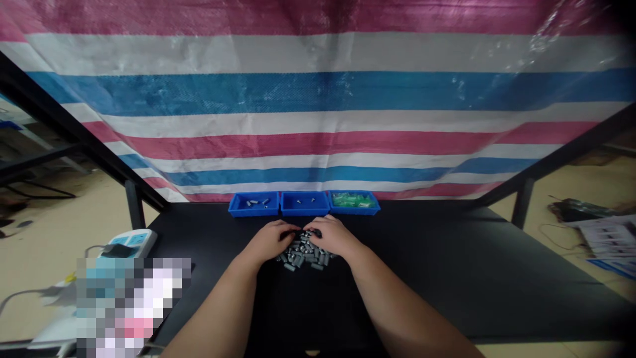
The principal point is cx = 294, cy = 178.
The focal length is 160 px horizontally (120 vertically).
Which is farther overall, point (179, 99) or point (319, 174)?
point (319, 174)

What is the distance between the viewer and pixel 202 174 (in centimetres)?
43.9

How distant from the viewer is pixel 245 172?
0.443m

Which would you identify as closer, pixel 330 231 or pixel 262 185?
pixel 330 231

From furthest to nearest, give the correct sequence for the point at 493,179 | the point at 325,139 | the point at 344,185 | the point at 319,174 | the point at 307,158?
the point at 493,179
the point at 344,185
the point at 319,174
the point at 307,158
the point at 325,139

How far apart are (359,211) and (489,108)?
1.324 feet

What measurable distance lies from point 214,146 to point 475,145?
623 mm

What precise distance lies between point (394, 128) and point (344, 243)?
34.7 cm

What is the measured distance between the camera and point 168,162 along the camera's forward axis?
0.387m

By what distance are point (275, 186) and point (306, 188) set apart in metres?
0.102

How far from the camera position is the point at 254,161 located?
15.68 inches

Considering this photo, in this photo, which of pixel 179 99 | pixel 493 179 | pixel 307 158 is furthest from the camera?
pixel 493 179

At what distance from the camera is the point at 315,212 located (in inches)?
18.89

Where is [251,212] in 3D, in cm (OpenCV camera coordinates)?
(-12.9, 13.6, 46.9)

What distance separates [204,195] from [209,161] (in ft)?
0.722

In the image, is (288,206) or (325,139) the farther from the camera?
(288,206)

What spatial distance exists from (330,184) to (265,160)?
232mm

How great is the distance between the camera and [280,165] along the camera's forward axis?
0.413 metres

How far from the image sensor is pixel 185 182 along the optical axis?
45.3 cm

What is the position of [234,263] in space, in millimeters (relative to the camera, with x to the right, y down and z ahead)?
(-118, 221, 306)

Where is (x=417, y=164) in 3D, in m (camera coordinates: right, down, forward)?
(0.336, -0.051, 0.423)

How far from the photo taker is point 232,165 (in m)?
0.408

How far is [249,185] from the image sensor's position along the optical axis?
495mm
